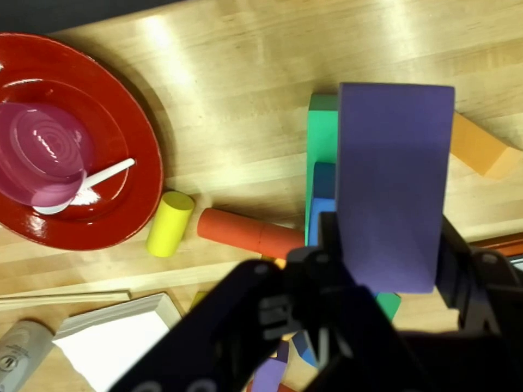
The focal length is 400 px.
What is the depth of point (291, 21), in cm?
39.8
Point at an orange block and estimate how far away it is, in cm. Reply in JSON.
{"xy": [491, 157], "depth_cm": 40.0}
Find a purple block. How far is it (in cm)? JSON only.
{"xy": [396, 116], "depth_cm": 13.2}
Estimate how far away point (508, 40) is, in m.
0.396
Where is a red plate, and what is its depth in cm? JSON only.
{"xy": [20, 67], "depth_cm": 41.8}
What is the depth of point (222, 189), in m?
0.482
